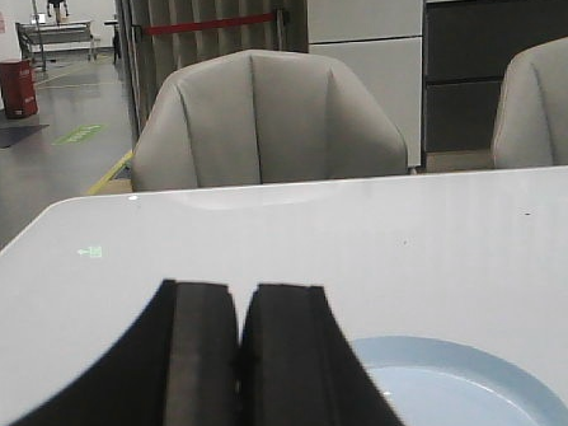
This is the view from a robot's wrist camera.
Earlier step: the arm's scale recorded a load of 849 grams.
Prompt: How far is the plate at <484, 419> located from the surface at <402, 249>?
Response: The distance is about 0.275 metres.

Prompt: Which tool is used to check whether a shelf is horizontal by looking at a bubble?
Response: A spirit level

Prompt: How distant is the surface at <219, 106> from the surface at <64, 258>?
Response: My estimate is 0.536 metres.

Prompt: How do the surface at <207, 73> and the surface at <18, 238> compare, which is closer to the camera?
Response: The nearer one is the surface at <18, 238>.

Prompt: Tell me the distance between the camera and the plate at <484, 419>.
Response: The camera is 0.415 metres from the plate at <484, 419>.

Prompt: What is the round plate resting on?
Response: A white table

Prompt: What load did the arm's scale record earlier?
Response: The scale recorded a load of 849 grams.

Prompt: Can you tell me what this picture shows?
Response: A dark gripper is held over a white table with a pale blue round plate on it, and beige chairs stand behind the table.

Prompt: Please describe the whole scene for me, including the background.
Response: A white tabletop fills much of the view, with a light blue plate at the lower right and dark gripper fingers at the bottom. Beige padded chairs are on the far side of the table. Behind them are white and dark grey panels, a curtain with a red strap in front of it, and a grey floor with a red container at the left.

